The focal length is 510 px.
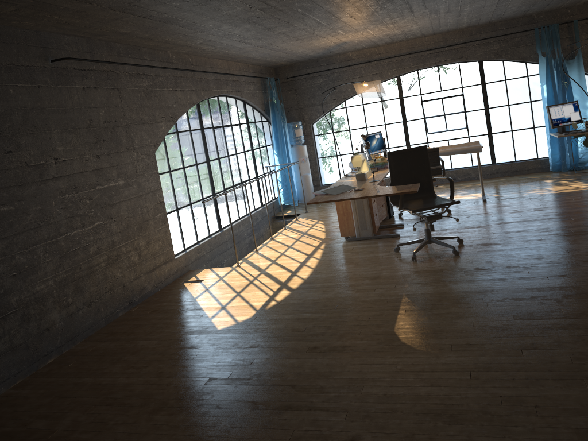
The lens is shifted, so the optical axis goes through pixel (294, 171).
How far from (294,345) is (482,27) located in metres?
6.75

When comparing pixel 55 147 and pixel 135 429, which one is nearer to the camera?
pixel 135 429

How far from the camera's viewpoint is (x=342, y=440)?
90.3 inches

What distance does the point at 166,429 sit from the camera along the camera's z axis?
2618 mm

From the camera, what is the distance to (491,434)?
217 centimetres

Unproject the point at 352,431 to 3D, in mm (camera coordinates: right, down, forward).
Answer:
(273, 1206, 2348)

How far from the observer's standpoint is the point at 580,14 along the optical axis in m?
7.81

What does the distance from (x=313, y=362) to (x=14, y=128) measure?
2.71 metres

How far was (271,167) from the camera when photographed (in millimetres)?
27893

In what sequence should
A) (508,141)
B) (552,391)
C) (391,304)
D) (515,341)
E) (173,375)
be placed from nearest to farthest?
(552,391)
(515,341)
(173,375)
(391,304)
(508,141)

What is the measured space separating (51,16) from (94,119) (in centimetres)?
107

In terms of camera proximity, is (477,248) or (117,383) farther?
(477,248)

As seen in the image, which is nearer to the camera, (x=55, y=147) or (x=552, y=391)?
(x=552, y=391)

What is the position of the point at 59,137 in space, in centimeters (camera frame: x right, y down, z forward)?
(-192, -28, 414)

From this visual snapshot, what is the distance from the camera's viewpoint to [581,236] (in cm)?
462

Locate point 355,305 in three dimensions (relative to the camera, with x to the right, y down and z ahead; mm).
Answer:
(469, 1028, 3890)

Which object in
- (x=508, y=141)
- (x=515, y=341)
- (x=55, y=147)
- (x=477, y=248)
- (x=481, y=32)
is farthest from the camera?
(x=508, y=141)

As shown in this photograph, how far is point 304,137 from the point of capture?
9415mm

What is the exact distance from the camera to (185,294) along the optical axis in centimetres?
489

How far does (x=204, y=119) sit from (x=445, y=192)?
28328mm

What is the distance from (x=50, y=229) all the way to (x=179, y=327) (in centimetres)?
126

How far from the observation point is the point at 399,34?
7.70m

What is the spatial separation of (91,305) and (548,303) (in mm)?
3503
